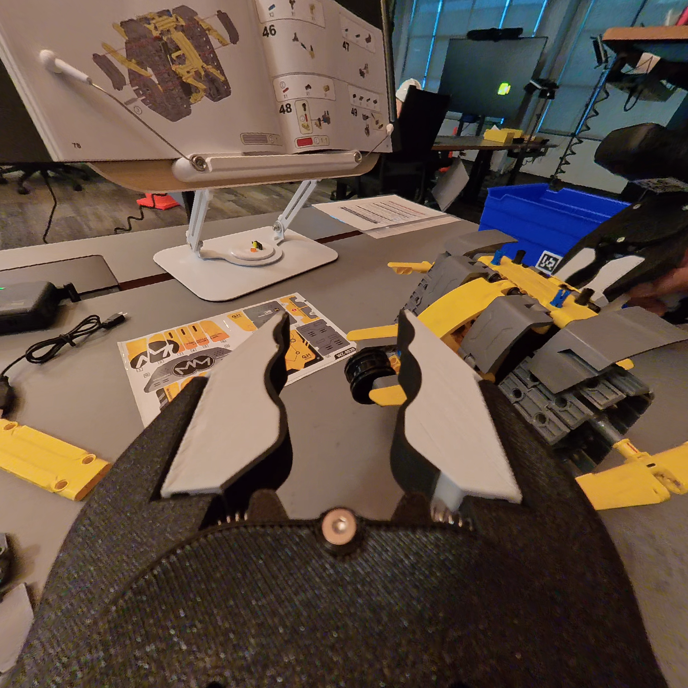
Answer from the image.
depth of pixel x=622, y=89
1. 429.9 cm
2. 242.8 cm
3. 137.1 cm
3
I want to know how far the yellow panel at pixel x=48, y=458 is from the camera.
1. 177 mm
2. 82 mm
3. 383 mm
1
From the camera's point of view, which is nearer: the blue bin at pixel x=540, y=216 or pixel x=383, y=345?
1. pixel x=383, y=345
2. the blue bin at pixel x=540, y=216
1
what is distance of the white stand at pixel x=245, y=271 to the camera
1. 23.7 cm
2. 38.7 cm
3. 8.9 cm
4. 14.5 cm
2
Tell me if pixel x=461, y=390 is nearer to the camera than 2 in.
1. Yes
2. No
2
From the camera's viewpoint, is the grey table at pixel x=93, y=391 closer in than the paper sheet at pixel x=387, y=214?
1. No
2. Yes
2
